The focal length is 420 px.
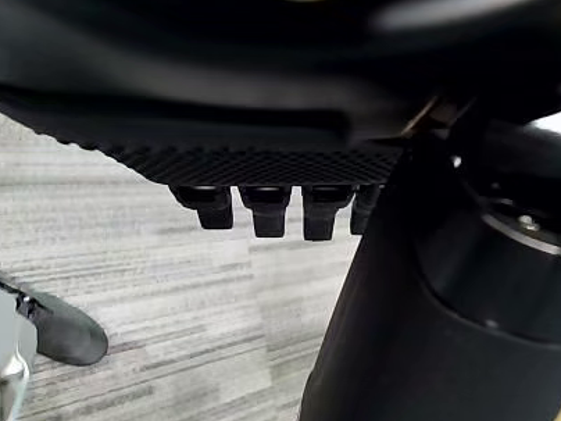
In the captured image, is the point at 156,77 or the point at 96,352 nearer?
the point at 156,77

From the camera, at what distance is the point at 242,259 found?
668 millimetres

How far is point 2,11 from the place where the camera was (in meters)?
0.052

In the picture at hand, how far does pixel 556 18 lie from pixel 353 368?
0.175 feet

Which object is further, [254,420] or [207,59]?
[254,420]

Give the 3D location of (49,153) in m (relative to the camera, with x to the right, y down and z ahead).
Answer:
(-0.287, -0.068, 0.554)

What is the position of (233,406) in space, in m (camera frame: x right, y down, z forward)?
(-0.071, 0.303, 0.619)

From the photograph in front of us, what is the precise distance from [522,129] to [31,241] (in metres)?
0.580

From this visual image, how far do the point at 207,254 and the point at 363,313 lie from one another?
0.589 metres

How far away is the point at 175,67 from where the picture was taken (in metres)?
0.056

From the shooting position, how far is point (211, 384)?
0.608 meters

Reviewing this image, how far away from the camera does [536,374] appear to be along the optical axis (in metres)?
0.056

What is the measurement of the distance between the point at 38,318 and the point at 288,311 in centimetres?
36.1

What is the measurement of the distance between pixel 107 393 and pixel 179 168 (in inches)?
21.53

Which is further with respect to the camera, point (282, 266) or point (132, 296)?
point (282, 266)

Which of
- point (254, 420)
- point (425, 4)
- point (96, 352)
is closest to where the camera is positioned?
point (425, 4)

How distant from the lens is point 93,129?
0.220ft

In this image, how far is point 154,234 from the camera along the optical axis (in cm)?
60.3

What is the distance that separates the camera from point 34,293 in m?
0.515

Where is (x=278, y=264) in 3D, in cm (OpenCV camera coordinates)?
(-0.2, 9.2, 69.9)

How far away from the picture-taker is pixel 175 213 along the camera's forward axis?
0.625 m

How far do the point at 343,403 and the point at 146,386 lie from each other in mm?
572

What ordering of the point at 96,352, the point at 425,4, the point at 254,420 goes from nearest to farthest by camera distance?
the point at 425,4
the point at 96,352
the point at 254,420
